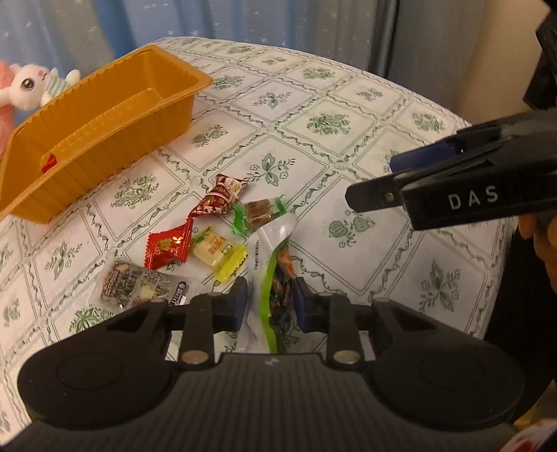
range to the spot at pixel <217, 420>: 1.6 inches
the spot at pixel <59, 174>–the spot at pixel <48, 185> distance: 0.7 inches
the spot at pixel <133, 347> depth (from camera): 2.3 inches
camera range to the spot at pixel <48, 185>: 6.9 inches
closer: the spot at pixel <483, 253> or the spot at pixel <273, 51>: the spot at pixel <483, 253>
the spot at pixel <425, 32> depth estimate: 28.2 inches
